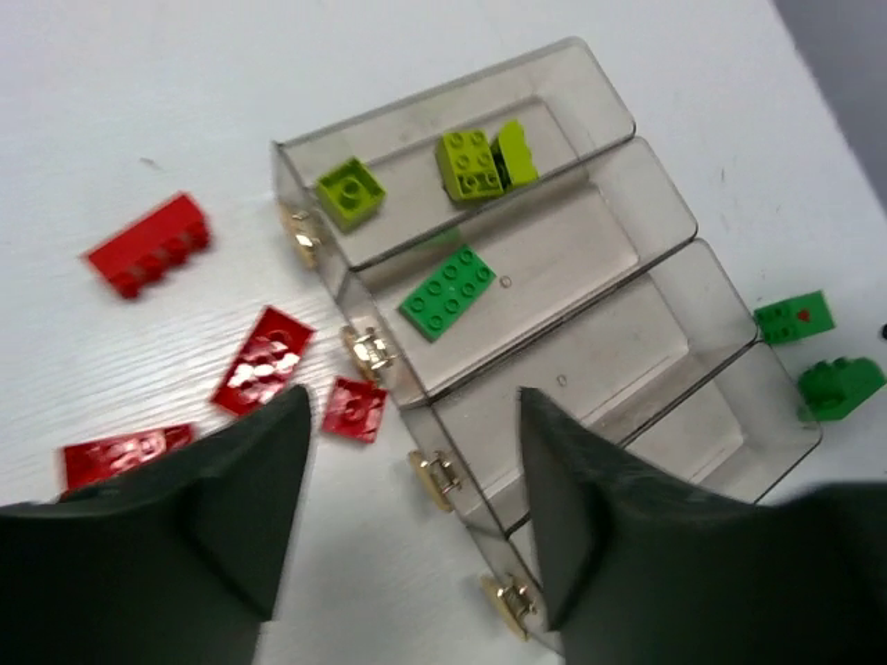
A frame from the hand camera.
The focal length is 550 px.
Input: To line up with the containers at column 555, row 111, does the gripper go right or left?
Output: right
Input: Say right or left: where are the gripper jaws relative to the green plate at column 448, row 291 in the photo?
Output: left
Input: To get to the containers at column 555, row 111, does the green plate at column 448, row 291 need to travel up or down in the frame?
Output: up
